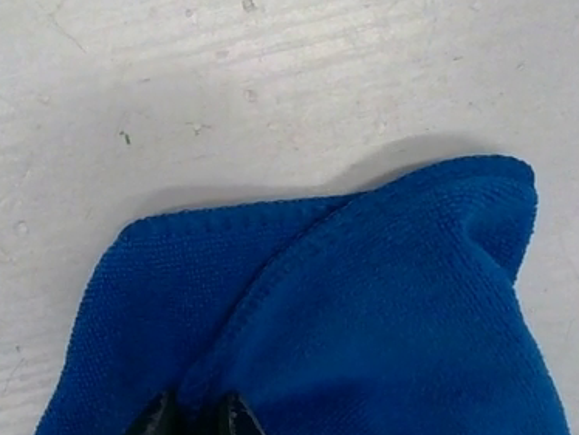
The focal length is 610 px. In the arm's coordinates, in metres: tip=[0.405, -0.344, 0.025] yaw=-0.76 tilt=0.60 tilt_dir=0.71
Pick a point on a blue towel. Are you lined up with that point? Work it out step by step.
Blue towel: at (359, 318)
Going straight down, the gripper lands at: (201, 398)
Offset right in the picture ≈ 0.037 m
Offset up in the picture ≈ 0.020 m
Picture right, in the arm's axes = (cos(yaw), sin(yaw)) = (cos(-0.76), sin(-0.76)) = (0.725, -0.689)
Picture up, in the arm's axes = (-sin(yaw), cos(yaw)) = (0.689, 0.725)
Move = offset right * picture right + offset up * picture up = 0.037 * (0.725, -0.689) + 0.020 * (0.689, 0.725) = (0.041, -0.011) m
New position = tip + move = (0.405, -0.344) + (0.041, -0.011) = (0.446, -0.355) m
Distance to move = sqrt(0.041^2 + (-0.011)^2) = 0.042 m
Lined up (within 0.02 m)? 0.042 >= 0.02, so no
